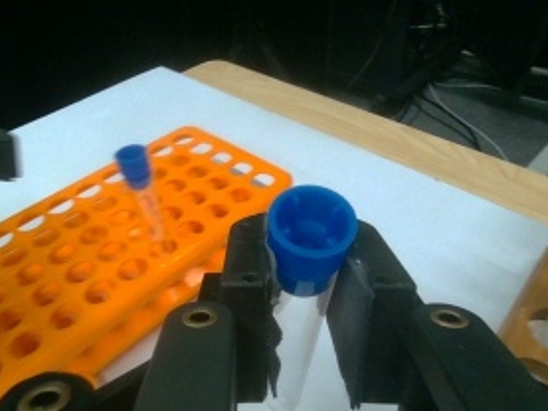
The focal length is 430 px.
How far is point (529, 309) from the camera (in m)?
0.176
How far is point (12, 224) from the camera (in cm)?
28.8
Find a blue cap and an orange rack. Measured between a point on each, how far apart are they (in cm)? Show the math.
Blue cap: at (313, 224), depth ≈ 8.4 cm
Orange rack: at (78, 283), depth ≈ 24.8 cm
Difference in the image plane ≈ 11.9 cm
Depth difference = 24.8 − 8.4 = 16.4 cm
Total distance = √(difference in the image plane² + depth difference²) = √(11.9² + 16.4²) = 20.3 cm
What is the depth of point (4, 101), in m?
0.969
